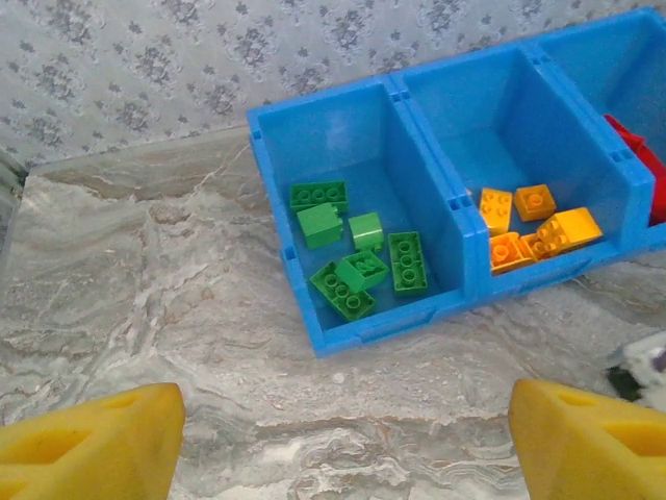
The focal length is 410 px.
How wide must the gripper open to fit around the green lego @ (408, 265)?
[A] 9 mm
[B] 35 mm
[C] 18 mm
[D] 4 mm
[B] 35 mm
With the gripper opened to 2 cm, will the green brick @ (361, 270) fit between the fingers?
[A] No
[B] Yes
[A] No
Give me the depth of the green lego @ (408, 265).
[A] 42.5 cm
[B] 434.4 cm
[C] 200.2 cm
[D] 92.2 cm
[A] 42.5 cm
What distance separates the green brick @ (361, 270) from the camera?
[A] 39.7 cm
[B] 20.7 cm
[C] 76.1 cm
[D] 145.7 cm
[A] 39.7 cm
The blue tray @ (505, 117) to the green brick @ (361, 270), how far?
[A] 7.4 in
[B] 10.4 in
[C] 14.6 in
[B] 10.4 in
